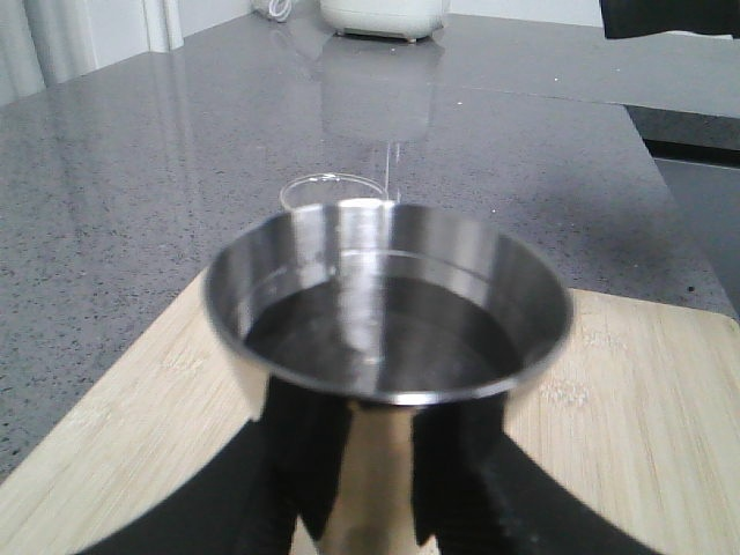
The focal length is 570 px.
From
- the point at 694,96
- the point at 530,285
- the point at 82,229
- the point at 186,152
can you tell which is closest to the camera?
the point at 530,285

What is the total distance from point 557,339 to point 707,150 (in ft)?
2.504

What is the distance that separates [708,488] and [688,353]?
0.080 m

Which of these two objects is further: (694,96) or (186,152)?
(694,96)

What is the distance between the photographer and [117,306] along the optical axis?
12.13 inches

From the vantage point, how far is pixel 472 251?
96 mm

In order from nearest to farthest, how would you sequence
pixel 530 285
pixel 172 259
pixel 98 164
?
pixel 530 285, pixel 172 259, pixel 98 164

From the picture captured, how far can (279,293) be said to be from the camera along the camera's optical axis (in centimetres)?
9.3

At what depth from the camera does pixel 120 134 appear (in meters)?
0.524

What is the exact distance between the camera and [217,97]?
0.637 m

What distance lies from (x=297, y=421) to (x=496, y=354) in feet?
0.138

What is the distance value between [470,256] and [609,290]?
0.285 m

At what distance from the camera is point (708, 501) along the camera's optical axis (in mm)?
204

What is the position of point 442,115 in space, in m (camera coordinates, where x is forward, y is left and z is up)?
(0.631, -0.079, 0.154)

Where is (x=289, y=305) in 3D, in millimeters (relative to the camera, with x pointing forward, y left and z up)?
(94, 13, -9)

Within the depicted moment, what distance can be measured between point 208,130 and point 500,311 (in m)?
0.505

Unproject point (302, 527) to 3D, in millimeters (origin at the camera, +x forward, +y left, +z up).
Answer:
(92, 11, -44)

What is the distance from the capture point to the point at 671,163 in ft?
2.364

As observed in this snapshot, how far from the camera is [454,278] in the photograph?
9.8 cm

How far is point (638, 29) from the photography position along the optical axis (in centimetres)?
26.9

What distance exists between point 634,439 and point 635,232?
229 millimetres

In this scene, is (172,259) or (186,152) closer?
(172,259)

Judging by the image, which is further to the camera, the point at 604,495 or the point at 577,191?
the point at 577,191
